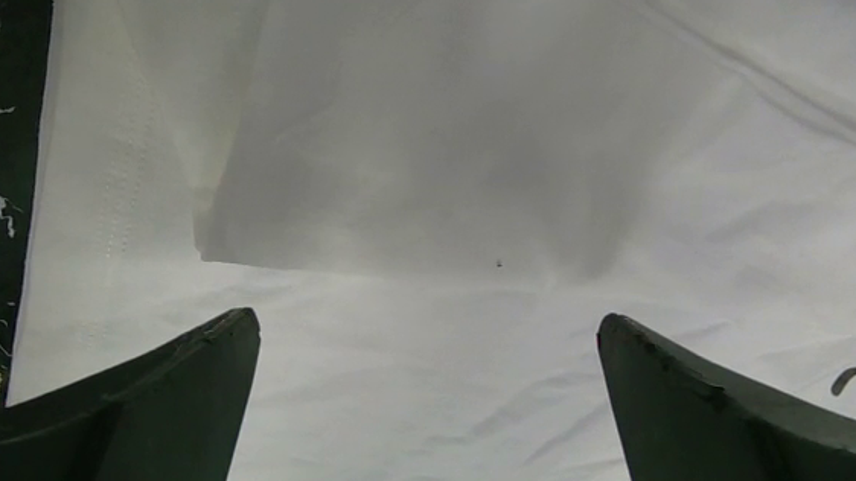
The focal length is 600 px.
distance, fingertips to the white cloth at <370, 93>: 0.059 m
